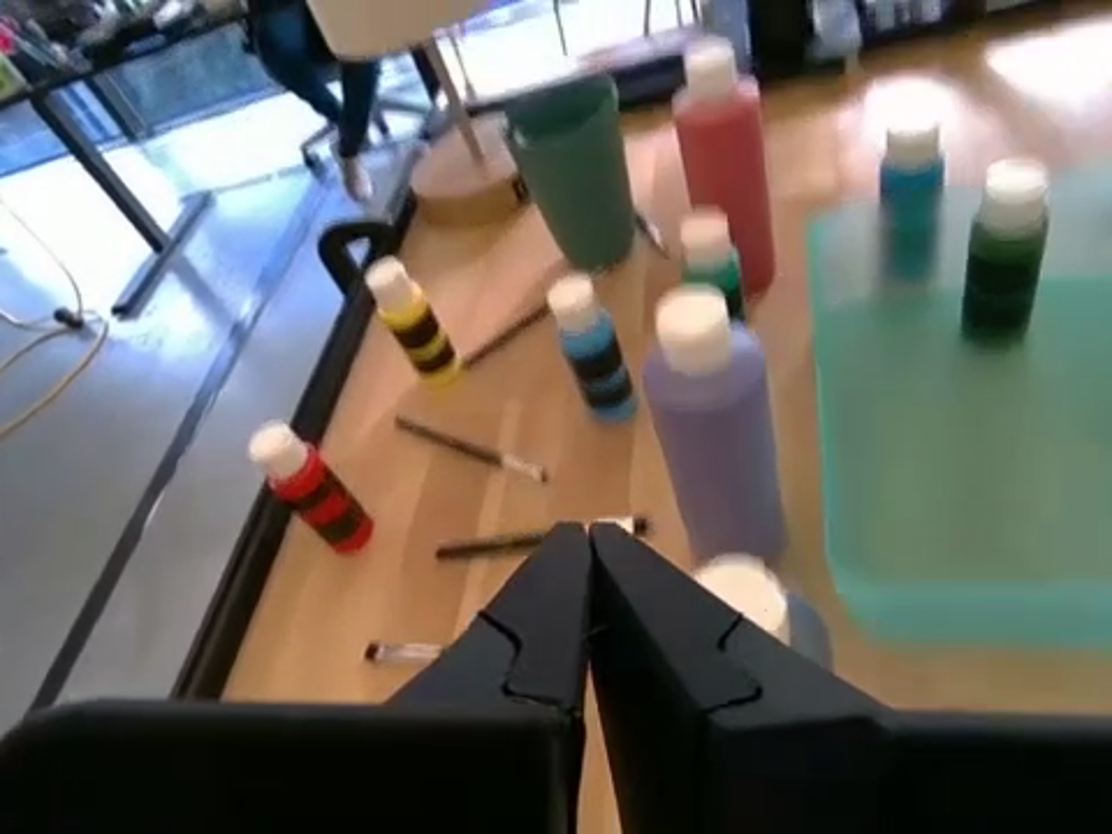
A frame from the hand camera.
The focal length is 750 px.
Question: A hand sweeping in sideways from the right side of the frame would come level with which one first, the small green bottle at <707, 267> or the yellow striped bottle at <404, 311>?
Answer: The small green bottle.

Question: Asked which side of the yellow striped bottle at <404, 311> the small green bottle at <707, 267> is on, which answer would be the truth, right or left?
Answer: Right.

